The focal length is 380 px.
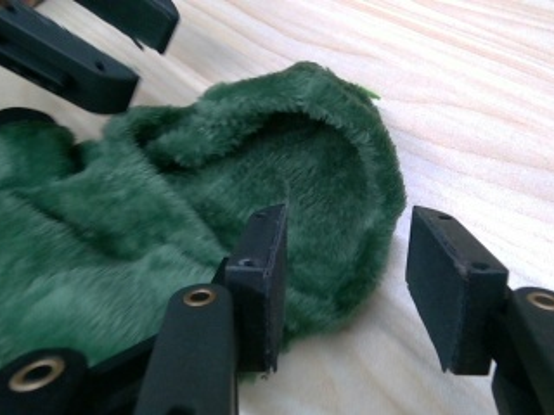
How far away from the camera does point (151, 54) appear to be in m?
0.24

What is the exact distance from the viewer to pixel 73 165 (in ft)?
0.56

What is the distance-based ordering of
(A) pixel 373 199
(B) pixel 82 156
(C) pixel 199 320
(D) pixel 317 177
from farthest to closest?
(B) pixel 82 156 > (D) pixel 317 177 > (A) pixel 373 199 > (C) pixel 199 320

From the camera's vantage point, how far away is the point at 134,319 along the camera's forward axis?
104 millimetres

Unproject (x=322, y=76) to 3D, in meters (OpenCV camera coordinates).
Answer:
(0.015, -0.041, 0.118)

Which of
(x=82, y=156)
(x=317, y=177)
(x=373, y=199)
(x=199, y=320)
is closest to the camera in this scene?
(x=199, y=320)

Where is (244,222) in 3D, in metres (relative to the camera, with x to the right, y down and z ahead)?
(-0.013, 0.006, 0.156)

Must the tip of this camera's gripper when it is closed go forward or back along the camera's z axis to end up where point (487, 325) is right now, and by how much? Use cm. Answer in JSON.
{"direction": "back", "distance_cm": 4.2}

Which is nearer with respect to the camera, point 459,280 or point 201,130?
point 459,280

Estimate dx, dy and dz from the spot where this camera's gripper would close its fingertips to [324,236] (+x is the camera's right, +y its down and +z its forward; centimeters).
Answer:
(-0.1, 0.4, 2.9)

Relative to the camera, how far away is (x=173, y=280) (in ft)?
0.37

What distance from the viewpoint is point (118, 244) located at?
14.3 cm

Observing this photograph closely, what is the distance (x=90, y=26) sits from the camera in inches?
10.44

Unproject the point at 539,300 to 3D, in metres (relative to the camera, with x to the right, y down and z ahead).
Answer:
(0.048, 0.017, 0.064)

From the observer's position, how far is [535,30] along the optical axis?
172 mm

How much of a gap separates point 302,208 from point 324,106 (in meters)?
0.05

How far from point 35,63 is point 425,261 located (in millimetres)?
139

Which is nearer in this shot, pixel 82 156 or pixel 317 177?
pixel 317 177

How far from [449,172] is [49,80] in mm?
155

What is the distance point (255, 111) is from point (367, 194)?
0.05 metres

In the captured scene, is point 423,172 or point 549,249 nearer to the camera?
point 549,249

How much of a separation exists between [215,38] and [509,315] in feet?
0.71

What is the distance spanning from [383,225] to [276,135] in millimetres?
63

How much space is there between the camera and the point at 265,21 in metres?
0.22

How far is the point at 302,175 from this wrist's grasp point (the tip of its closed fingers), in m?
0.05

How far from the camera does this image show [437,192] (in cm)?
15.0

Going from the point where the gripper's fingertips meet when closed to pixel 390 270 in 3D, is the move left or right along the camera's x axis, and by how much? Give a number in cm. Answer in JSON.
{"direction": "right", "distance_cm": 2.3}
